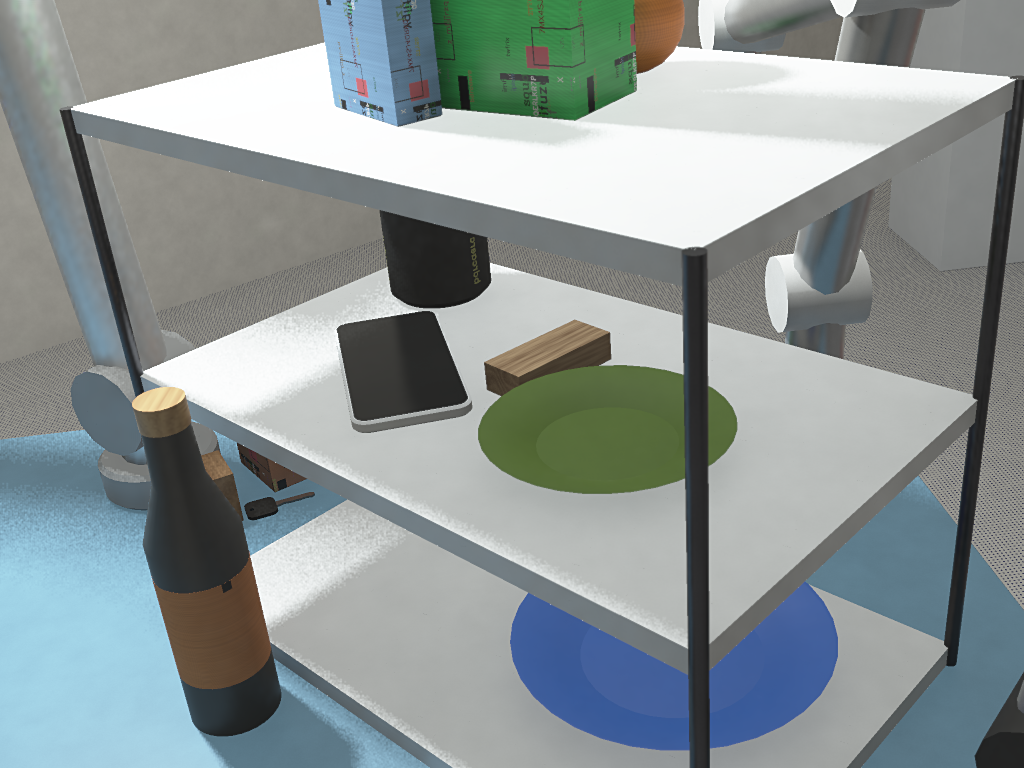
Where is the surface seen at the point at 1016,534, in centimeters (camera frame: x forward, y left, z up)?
(219.0, -96.5, -28.8)

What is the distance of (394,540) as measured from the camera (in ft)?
2.923

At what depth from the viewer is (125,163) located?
3342mm

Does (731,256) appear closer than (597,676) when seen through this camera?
Yes

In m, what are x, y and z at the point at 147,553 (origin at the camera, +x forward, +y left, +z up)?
(0.683, 0.218, -0.101)

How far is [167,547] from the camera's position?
67.3 cm

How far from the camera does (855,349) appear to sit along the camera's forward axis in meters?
2.932

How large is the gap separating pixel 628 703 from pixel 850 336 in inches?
96.70

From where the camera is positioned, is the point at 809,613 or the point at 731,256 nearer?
the point at 731,256

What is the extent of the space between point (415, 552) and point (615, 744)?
25.0 cm

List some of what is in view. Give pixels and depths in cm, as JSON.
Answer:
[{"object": "plate", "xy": [599, 429], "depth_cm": 64.8}, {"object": "block", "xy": [548, 356], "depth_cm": 70.2}]

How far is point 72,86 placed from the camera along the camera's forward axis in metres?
0.873

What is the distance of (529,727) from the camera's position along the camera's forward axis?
70.1 cm

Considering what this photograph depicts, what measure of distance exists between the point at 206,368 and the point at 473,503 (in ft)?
0.871

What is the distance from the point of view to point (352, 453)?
0.655 meters

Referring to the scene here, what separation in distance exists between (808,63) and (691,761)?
14.86 inches

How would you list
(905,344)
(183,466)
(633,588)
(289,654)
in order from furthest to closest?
(905,344) > (289,654) > (183,466) > (633,588)

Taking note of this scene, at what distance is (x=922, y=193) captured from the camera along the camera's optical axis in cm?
338.0
